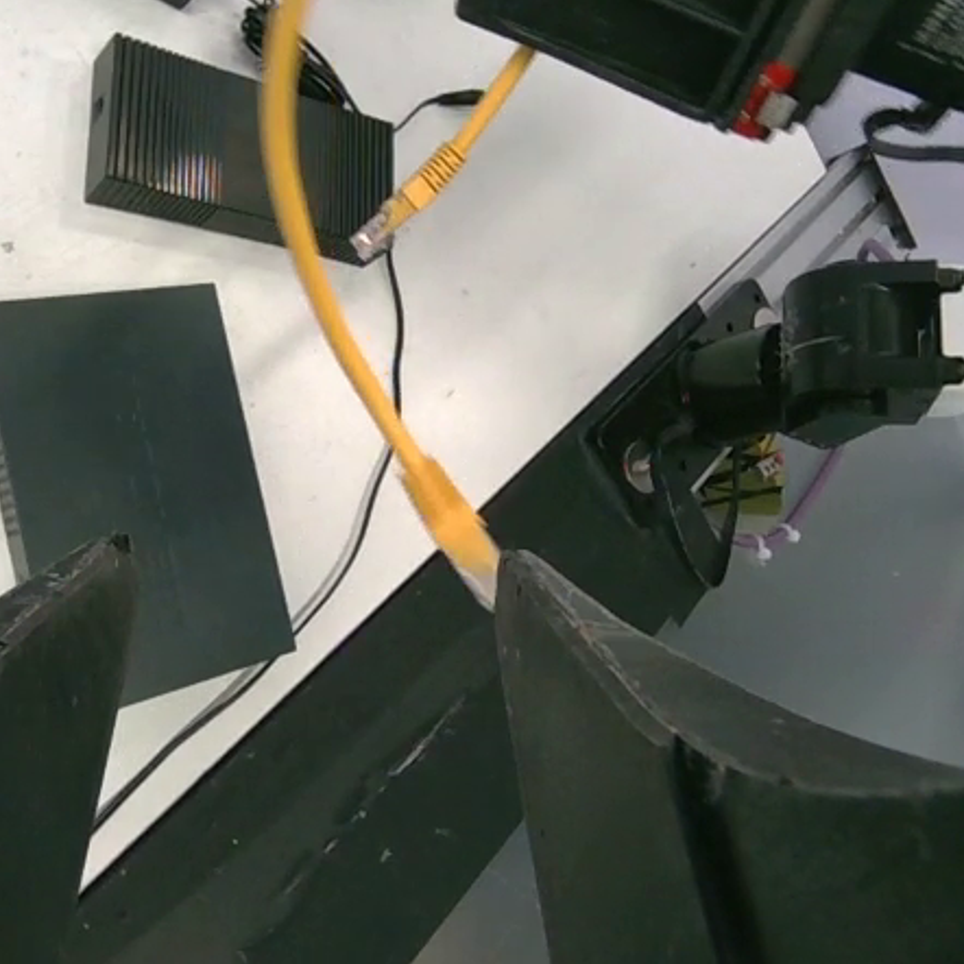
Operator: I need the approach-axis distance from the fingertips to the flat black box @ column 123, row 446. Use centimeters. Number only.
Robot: 15.3
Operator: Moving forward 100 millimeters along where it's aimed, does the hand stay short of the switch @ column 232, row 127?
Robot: Yes.
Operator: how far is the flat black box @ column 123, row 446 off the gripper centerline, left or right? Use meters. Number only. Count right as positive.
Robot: -0.082
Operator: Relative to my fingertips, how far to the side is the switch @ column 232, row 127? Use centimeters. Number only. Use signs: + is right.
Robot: -4.7
